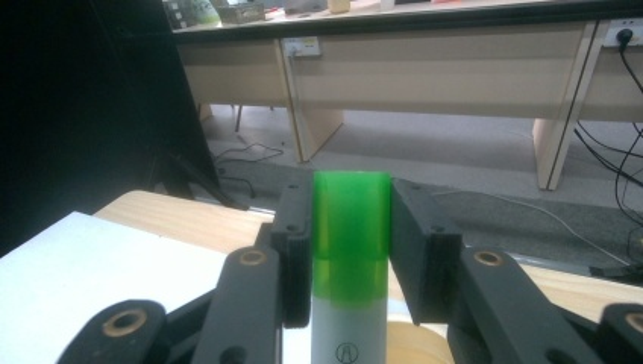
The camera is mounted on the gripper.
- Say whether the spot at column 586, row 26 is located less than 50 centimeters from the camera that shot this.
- no
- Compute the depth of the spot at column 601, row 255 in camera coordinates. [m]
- 1.099 meters
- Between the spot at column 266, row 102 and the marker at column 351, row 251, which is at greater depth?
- the spot at column 266, row 102
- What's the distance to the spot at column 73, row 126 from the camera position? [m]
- 1.081 meters
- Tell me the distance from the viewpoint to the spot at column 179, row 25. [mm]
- 1664 millimeters
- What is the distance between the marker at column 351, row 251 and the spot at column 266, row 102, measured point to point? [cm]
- 171.0 centimeters
